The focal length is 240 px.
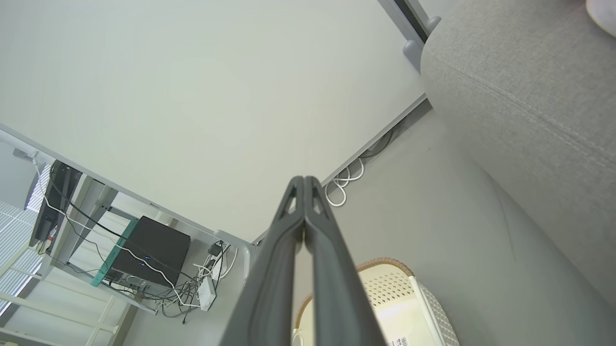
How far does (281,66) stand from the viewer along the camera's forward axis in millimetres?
645

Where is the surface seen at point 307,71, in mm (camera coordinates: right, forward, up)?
(5, 659, 280)

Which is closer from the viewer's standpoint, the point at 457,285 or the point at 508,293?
the point at 508,293

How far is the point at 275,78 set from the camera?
2.172ft

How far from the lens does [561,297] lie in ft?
1.12

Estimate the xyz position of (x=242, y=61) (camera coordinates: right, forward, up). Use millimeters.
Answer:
(-171, 627, 295)

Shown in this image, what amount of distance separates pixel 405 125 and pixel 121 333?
282.4 cm

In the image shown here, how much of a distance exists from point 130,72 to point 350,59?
0.59 metres

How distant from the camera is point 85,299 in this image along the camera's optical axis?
196.3 cm

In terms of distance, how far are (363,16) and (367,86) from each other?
0.599 ft

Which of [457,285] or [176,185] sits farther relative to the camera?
[176,185]

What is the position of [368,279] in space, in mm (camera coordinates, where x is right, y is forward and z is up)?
(129, 483, -225)

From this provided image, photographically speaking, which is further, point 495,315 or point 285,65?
point 285,65

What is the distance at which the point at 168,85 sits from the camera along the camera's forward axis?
64.3cm

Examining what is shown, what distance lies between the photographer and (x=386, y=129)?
789 millimetres

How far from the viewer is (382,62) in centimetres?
66.4

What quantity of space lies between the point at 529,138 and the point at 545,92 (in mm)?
40

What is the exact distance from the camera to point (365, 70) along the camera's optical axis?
672mm

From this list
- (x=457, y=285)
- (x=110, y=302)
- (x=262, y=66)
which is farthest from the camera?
(x=110, y=302)

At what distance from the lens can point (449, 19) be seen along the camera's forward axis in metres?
0.35

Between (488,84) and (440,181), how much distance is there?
419 mm

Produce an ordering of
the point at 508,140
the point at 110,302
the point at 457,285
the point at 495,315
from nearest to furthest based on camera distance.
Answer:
the point at 508,140 < the point at 495,315 < the point at 457,285 < the point at 110,302

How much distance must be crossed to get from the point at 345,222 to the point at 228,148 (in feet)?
1.51
